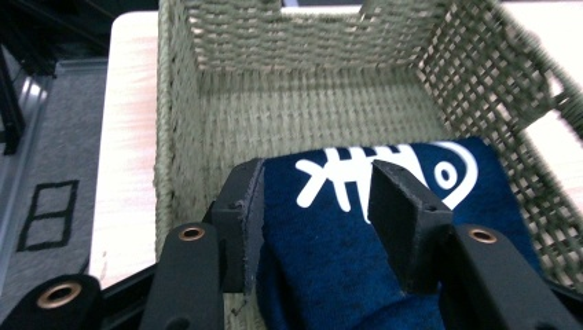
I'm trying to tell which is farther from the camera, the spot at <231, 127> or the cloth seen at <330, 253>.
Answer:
The spot at <231, 127>.
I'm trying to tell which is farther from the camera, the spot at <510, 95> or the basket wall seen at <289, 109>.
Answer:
The basket wall seen at <289, 109>.
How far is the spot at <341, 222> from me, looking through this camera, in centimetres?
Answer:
19.6 centimetres.
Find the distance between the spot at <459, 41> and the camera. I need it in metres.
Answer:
0.281 metres.
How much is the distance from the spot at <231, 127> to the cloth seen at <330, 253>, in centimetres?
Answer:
16.1 centimetres.
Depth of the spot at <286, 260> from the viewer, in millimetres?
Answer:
175 millimetres.
